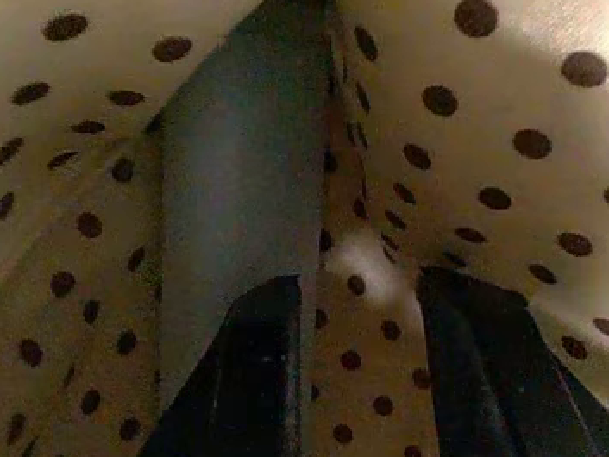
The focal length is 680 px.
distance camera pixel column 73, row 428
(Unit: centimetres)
Pixel column 73, row 428 lies at roughly 11.0 centimetres from the camera.

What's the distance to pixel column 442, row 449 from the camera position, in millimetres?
Pixel column 442, row 449 is at a depth of 80 millimetres.

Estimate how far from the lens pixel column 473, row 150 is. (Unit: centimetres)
Pixel column 473, row 150 has a depth from the camera of 7.8 centimetres.

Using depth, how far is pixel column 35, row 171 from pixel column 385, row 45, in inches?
Pixel column 385, row 45 lies at a distance from pixel column 35, row 171 of about 1.7 inches.

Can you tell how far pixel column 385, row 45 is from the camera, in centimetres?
In camera coordinates, pixel column 385, row 45 has a depth of 7.5 centimetres.

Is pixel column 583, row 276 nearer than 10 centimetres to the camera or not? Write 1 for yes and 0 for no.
1

